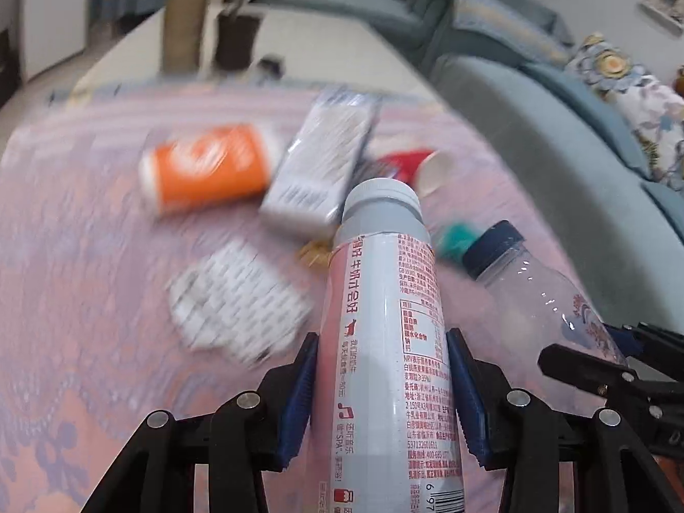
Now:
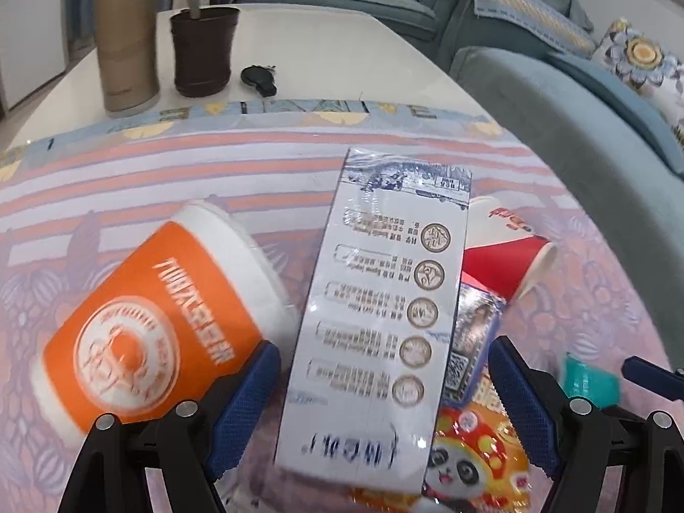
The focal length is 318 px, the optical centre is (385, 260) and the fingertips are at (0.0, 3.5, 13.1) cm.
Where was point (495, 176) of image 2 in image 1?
[428, 135]
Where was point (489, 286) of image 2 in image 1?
[397, 166]
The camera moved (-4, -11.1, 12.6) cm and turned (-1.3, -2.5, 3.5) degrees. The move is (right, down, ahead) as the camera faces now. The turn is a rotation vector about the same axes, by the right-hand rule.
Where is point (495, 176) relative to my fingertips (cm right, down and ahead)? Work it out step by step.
In image 1: (428, 135)
Lens distortion: too large to triangulate
Depth ≈ 29.1 cm
Right of the camera ≈ 10.8 cm
Down from the camera ≈ -8.3 cm
From the fingertips = (right, down, depth) - fingertips = (10.8, -8.3, 29.1) - (0.0, 3.5, 13.1) = (10.8, -11.8, 16.0) cm
Would closing now pinch that exact spot? no
